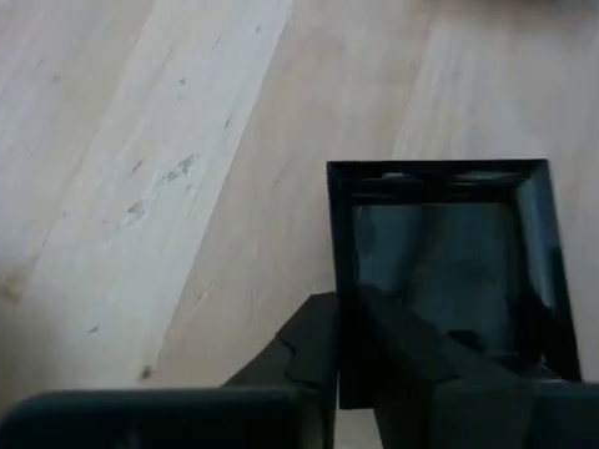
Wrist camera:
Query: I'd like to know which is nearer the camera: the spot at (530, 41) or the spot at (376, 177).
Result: Pretty sure it's the spot at (376, 177).
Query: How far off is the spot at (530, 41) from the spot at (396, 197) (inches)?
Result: Estimated: 2.8 inches.
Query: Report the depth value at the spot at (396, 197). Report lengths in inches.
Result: The spot at (396, 197) sits about 4.4 inches away.
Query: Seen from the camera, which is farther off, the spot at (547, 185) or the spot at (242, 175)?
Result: The farther one is the spot at (242, 175).
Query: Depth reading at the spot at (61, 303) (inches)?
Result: I'd say 4.7 inches.
